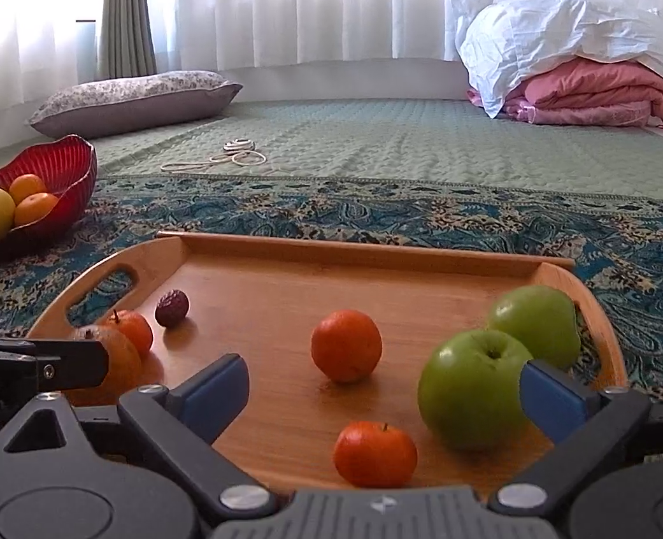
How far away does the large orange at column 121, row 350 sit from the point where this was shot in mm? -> 238 millimetres
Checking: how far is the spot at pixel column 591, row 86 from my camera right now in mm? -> 1078 millimetres
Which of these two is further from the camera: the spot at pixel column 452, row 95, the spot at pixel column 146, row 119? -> the spot at pixel column 452, row 95
